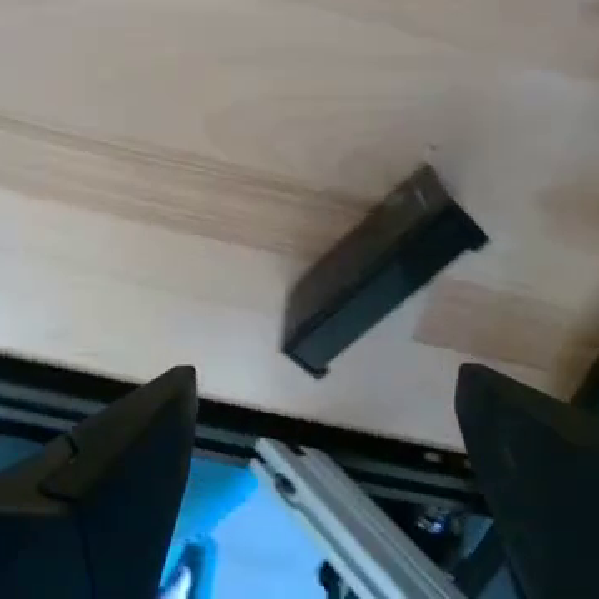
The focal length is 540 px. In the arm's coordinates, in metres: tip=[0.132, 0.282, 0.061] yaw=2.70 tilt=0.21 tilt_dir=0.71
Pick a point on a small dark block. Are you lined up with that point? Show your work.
Small dark block: at (385, 272)
Spot straight below the gripper: (335, 280)
Offset right in the image ≈ 0.012 m
Offset up in the image ≈ 0.006 m
Image right, in the arm's axes = (cos(yaw), sin(yaw)) = (cos(2.70), sin(2.70)) = (-0.904, 0.427)
Image up, in the arm's axes = (-sin(yaw), cos(yaw)) = (-0.427, -0.904)
Move = offset right × image right + offset up × image up = 0.012 × (-0.904, 0.427) + 0.006 × (-0.427, -0.904) = (-0.013, 0.000) m
Target = tip + move = (0.132, 0.282) + (-0.013, 0.000) = (0.119, 0.282) m
Distance to move = √((-0.013)² + 0.000²) = 0.013 m
Lined up (within 0.02 m)? 0.013 < 0.02, so yes
